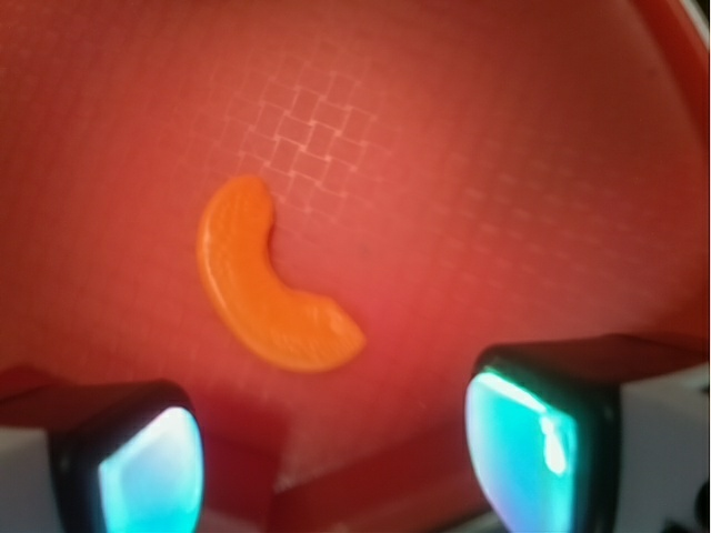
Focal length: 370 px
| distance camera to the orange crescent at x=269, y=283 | 102 millimeters |
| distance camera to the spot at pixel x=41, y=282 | 110 millimeters |
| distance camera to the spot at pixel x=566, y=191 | 111 millimeters |
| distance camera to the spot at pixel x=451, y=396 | 111 millimeters |
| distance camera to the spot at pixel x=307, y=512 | 105 millimeters |
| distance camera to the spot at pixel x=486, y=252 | 111 millimeters |
